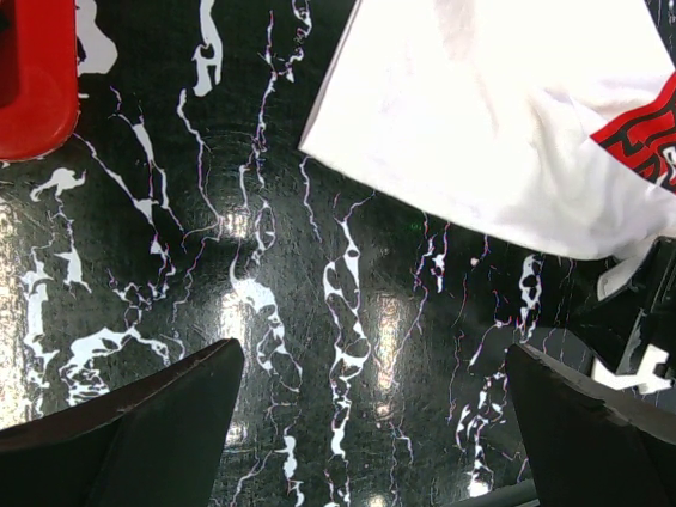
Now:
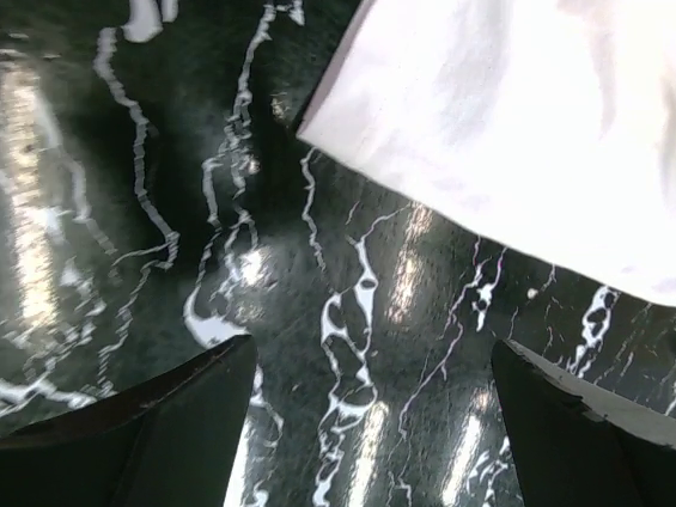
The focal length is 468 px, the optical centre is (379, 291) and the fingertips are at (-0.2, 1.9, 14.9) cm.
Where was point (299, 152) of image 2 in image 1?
[298, 160]
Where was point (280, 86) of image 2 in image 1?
[283, 119]
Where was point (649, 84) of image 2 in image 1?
[517, 103]
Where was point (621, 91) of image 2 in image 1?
[499, 109]
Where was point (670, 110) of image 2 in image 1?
[537, 120]
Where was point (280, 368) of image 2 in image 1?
[296, 322]
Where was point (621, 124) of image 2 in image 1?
[505, 130]
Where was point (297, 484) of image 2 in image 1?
[317, 431]
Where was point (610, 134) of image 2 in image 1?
[500, 137]
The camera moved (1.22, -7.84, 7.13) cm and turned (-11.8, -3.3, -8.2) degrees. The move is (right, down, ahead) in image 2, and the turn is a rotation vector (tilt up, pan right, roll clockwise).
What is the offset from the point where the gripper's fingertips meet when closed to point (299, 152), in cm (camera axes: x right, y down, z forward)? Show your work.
In image 1: (298, 160)
Lens distortion: small
Without the rotation = (298, 160) rotated by (11.8, 3.3, 8.2) degrees = (348, 40)
Disparity in y = 40 - 152 = -112 px
Pixels from centre = 40 - 291 = -251 px
Depth = (focal length × move down - pixels from centre × move ahead) / disparity = (468 × (-7.84) - (-251) × 7.13) / (-112) = (-3669.12 - (-1789.63)) / (-112) = -1879.49 / (-112) = 16.8 cm
Right of the camera = (x - centre x) × depth / focal length = (299 - 379) × 16.8 / 468 = -2.9 cm
Down from the camera = (y - centre y) × depth / focal length = (152 - 291) × 16.8 / 468 = -5.0 cm
Offset = (right, down, depth) - fingertips = (-2.9, -5.0, 16.8) - (-0.2, 1.9, 14.9) = (-2.7, -6.9, 1.9) cm
Between the fingers? no
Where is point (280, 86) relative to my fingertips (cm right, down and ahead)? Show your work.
In image 1: (283, 119)
Lens distortion: small
Without the rotation = (283, 119) rotated by (11.8, 3.3, 8.2) degrees = (337, -10)
Disparity in y = -10 - 86 = -96 px
Pixels from centre = -10 - 291 = -301 px
Depth = (focal length × move down - pixels from centre × move ahead) / disparity = (468 × (-7.84) - (-301) × 7.13) / (-96) = (-3669.12 - (-2146.13)) / (-96) = -1522.99 / (-96) = 15.9 cm
Right of the camera = (x - centre x) × depth / focal length = (280 - 379) × 15.9 / 468 = -3.4 cm
Down from the camera = (y - centre y) × depth / focal length = (86 - 291) × 15.9 / 468 = -7.0 cm
Offset = (right, down, depth) - fingertips = (-3.4, -7.0, 15.9) - (-0.2, 1.9, 14.9) = (-3.2, -8.9, 1.0) cm
Between the fingers? no
